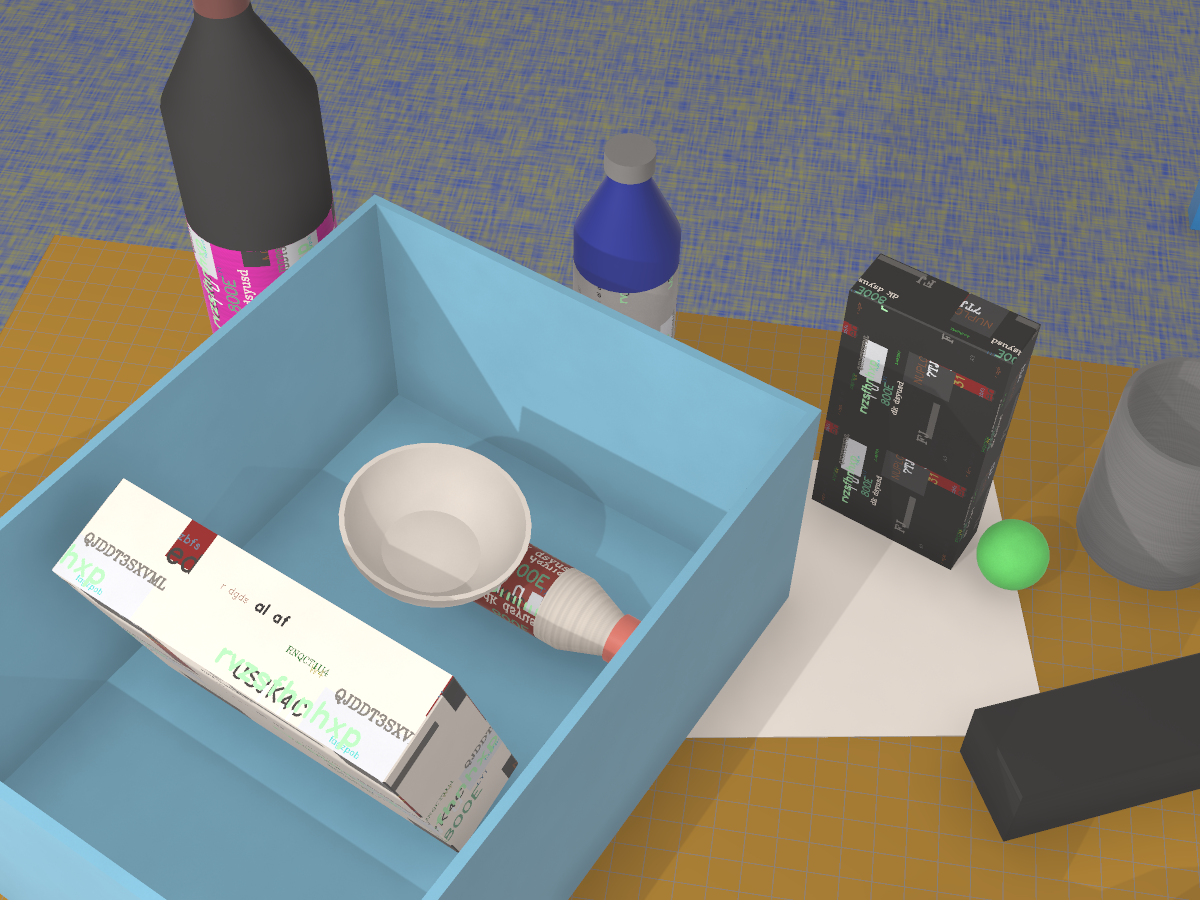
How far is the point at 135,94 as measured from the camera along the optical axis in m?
2.53

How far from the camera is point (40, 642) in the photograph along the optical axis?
876 mm

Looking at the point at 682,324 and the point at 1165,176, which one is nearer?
the point at 682,324

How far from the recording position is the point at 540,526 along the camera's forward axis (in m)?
1.02

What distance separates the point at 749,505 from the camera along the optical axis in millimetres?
828

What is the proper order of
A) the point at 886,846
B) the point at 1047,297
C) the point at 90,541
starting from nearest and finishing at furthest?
the point at 90,541 < the point at 886,846 < the point at 1047,297

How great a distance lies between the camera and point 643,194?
3.142 feet

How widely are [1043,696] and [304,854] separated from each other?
408mm

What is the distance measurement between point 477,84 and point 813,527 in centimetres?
168.2

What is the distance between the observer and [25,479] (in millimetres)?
1047

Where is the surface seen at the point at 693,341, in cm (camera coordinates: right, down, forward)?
(6.4, -7.5, 113.5)

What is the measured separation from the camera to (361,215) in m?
0.96

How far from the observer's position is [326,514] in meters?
1.03

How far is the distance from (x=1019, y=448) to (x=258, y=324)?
49.5cm

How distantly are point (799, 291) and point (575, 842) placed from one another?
5.022 ft

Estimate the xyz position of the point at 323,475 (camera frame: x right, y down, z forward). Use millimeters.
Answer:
(-176, 16, 1048)
